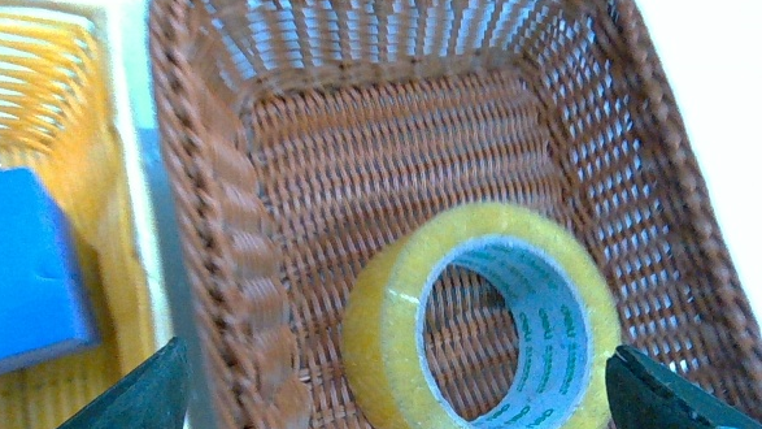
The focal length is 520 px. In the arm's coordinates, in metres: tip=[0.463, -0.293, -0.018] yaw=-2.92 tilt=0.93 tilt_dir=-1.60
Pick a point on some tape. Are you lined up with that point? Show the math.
Tape: at (484, 349)
Spot straight below the gripper: (282, 398)
Error right in the image ≈ 0.107 m
Error up in the image ≈ 0.030 m
Image right, in the arm's axes = (cos(yaw), sin(yaw)) = (cos(-2.92), sin(-2.92)) = (-0.976, -0.220)
Image up, in the arm's axes = (-sin(yaw), cos(yaw)) = (0.220, -0.976)
Move = error right × image right + error up × image up = 0.107 × (-0.976, -0.220) + 0.030 × (0.220, -0.976) = (-0.098, -0.053) m
New position = tip + move = (0.463, -0.293) + (-0.098, -0.053) = (0.365, -0.346) m
Distance to move = √((-0.098)² + (-0.053)²) = 0.111 m
Lined up (within 0.02 m)? 0.111 ≥ 0.02, so no
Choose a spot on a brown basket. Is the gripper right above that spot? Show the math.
Brown basket: at (268, 126)
Spot straight below the gripper: (282, 398)
Error right in the image ≈ -0.009 m
Error up in the image ≈ 0.128 m
Image right, in the arm's axes = (cos(yaw), sin(yaw)) = (cos(-2.92), sin(-2.92)) = (-0.976, -0.220)
Image up, in the arm's axes = (-sin(yaw), cos(yaw)) = (0.220, -0.976)
Move = error right × image right + error up × image up = -0.009 × (-0.976, -0.220) + 0.128 × (0.220, -0.976) = (0.037, -0.123) m
New position = tip + move = (0.463, -0.293) + (0.037, -0.123) = (0.500, -0.416) m
Distance to move = √(0.037² + (-0.123)²) = 0.128 m
Lined up (within 0.02 m)? 0.128 ≥ 0.02, so no
